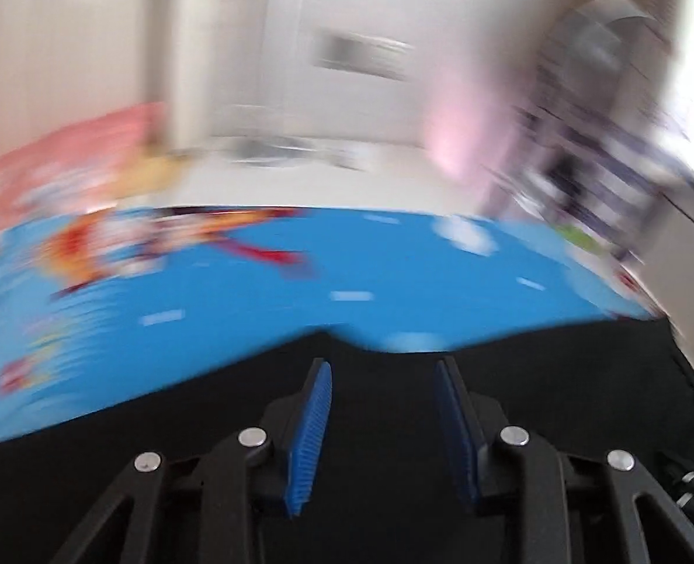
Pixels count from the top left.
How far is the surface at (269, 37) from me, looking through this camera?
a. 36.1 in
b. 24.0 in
b.
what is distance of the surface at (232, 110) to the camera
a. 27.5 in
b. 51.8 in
a.
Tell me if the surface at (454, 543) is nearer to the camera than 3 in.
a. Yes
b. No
b.
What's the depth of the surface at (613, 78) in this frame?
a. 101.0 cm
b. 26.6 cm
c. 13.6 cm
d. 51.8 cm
d.
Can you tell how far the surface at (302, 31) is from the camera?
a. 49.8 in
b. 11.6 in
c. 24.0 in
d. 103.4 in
c.
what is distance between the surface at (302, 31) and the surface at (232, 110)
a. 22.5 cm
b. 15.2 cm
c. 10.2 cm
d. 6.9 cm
a.
